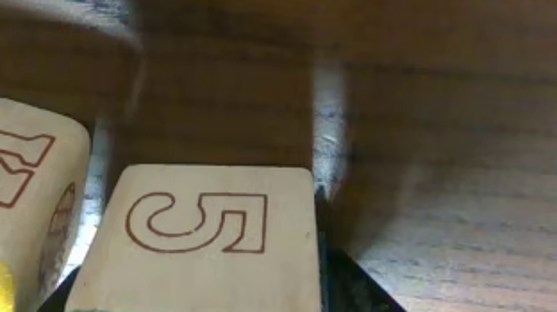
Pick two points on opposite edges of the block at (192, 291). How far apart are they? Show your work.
True size ~ 3.0 cm
Opposite edges: (72, 291), (318, 291)
Apparent size = 318 - 72 = 246 px
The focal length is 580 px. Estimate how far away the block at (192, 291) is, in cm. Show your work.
Depth = focal length * true size / apparent size = 580 * 3.0 / 246 = 7.1 cm
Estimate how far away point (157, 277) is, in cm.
7.3
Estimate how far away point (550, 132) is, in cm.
8.2
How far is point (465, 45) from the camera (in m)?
0.077
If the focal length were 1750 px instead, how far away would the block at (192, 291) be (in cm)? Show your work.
Depth = focal length * true size / apparent size = 1750 * 3.0 / 246 = 21.3 cm
